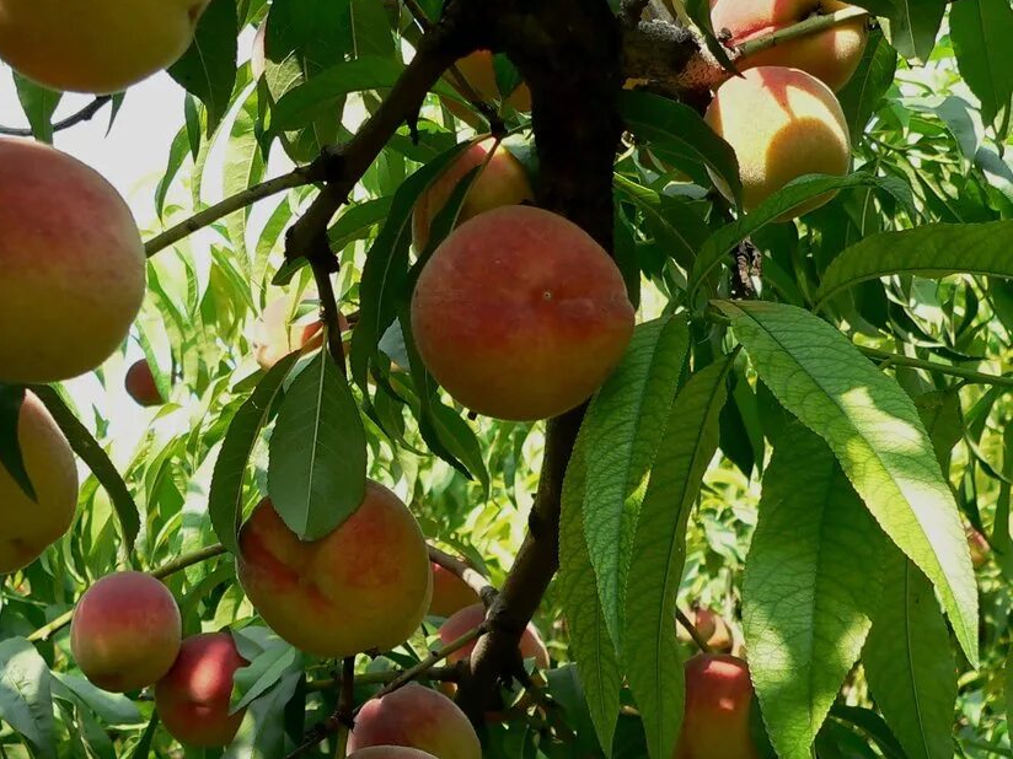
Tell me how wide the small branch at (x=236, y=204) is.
0.5cm
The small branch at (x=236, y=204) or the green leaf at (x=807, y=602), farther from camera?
the small branch
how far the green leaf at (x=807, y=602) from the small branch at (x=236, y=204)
22.6cm
